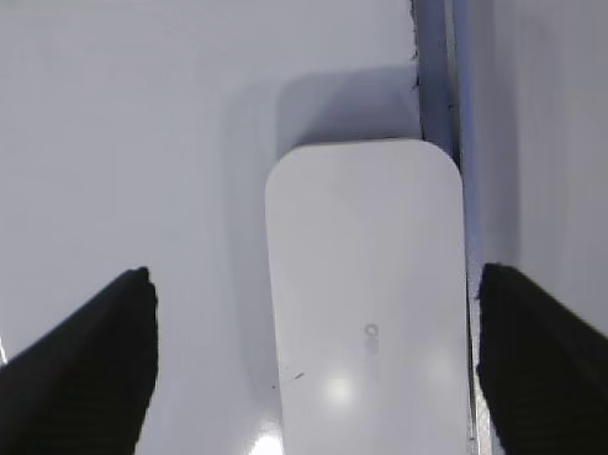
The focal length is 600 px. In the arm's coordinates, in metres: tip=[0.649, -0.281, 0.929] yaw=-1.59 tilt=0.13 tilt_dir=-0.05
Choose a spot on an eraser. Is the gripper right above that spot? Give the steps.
Eraser: at (366, 312)
Spot straight below the gripper: (311, 194)
Offset right in the picture ≈ 0.018 m
Offset up in the picture ≈ -0.040 m
Picture right, in the arm's axes = (cos(yaw), sin(yaw)) = (cos(-1.59), sin(-1.59)) = (-0.019, -1.000)
Picture up, in the arm's axes = (-sin(yaw), cos(yaw)) = (1.000, -0.019)
Move = offset right × picture right + offset up × picture up = 0.018 × (-0.019, -1.000) + (-0.040) × (1.000, -0.019) = (-0.040, -0.017) m
Goal = tip + move = (0.649, -0.281) + (-0.040, -0.017) = (0.609, -0.298) m
Length of the move = √((-0.040)² + (-0.017)²) = 0.043 m
Lined up (within 0.02 m)? 0.043 ≥ 0.02, so no
